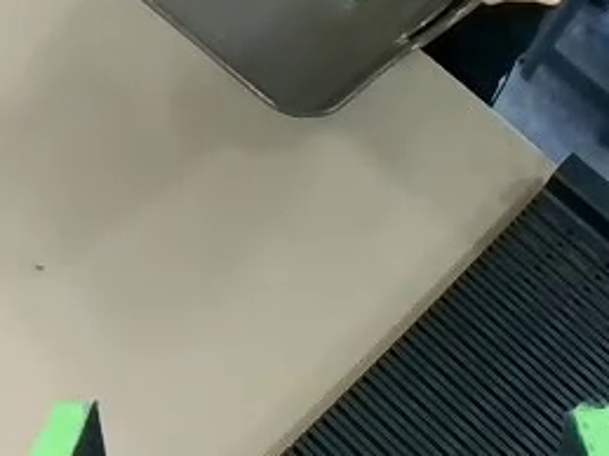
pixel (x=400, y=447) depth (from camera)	65 centimetres
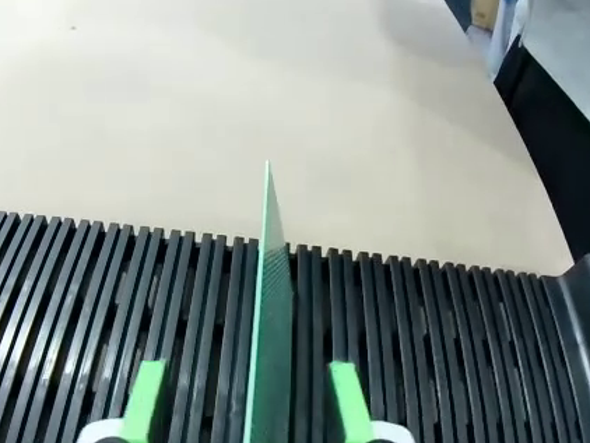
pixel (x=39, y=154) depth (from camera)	30 centimetres
